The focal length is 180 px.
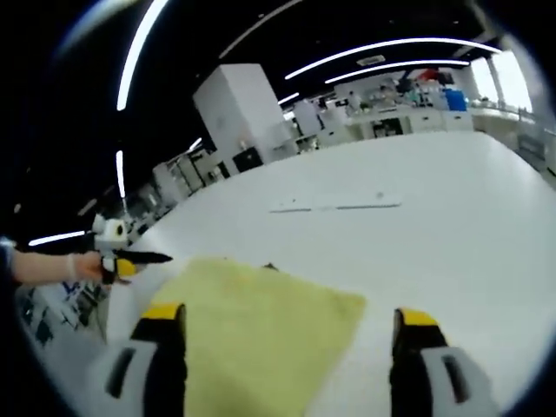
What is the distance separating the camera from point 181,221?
84.5 centimetres

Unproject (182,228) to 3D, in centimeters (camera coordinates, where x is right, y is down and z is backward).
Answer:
(-45.5, 1.9, -70.1)

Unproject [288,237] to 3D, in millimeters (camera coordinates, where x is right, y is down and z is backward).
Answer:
(3, 24, -309)

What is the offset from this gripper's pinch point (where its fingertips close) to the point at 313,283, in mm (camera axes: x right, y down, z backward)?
(19, 14, -75)

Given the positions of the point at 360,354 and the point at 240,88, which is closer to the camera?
the point at 360,354

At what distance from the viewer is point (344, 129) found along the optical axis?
1.93 m

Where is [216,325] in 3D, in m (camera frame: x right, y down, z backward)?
(-0.089, 0.128, -0.192)

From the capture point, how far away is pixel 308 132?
7.259ft

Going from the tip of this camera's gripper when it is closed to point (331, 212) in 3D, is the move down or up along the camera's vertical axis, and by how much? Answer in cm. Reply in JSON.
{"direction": "up", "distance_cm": 7.6}

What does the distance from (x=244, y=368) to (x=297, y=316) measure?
7.8cm

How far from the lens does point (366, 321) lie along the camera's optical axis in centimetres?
13.5

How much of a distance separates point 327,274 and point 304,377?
12.2 cm

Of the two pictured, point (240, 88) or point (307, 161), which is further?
point (240, 88)

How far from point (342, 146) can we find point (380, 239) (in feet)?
2.39

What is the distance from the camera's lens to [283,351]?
13.6 centimetres

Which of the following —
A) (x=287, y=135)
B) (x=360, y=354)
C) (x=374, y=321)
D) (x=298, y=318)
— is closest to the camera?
(x=360, y=354)

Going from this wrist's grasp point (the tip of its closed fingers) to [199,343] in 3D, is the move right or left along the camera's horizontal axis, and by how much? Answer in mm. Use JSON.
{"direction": "left", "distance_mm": 121}

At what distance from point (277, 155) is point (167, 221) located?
220.9 centimetres

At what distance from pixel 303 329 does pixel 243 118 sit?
293.0cm

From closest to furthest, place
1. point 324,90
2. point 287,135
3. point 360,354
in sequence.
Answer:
point 360,354
point 287,135
point 324,90

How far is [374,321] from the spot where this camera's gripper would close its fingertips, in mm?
74

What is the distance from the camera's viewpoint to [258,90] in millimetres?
2563

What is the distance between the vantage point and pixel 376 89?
4427 millimetres

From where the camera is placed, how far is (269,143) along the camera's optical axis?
2.77 m

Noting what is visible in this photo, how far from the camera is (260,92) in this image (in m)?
2.59

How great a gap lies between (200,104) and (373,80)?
18.265 ft

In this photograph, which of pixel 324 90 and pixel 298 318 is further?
pixel 324 90
